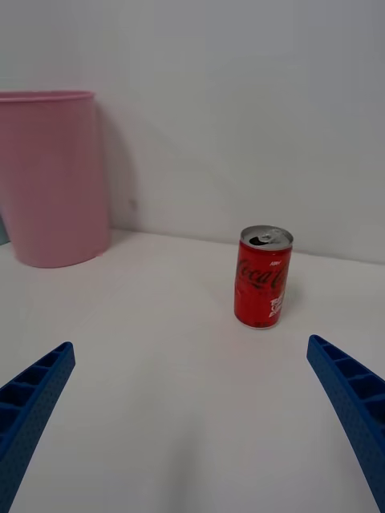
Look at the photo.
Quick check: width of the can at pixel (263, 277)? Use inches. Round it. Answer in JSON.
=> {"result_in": 2}
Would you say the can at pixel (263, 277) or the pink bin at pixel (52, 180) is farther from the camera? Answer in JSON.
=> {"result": "pink bin"}
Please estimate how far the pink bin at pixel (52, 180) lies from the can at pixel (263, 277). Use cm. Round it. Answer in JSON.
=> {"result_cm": 29}
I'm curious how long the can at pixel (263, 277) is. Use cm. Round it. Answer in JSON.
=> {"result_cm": 11}
